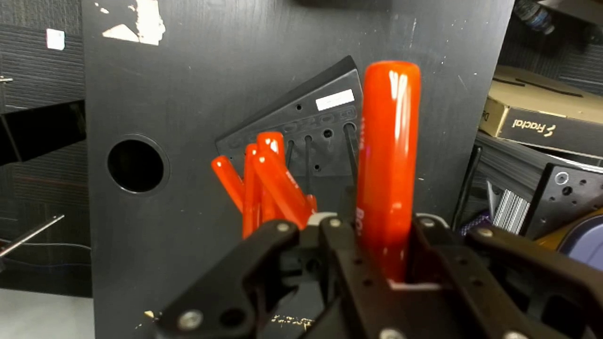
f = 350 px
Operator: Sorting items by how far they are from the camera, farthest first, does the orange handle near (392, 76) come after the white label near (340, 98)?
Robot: Yes
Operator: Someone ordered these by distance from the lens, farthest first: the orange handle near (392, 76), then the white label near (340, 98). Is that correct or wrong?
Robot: Wrong
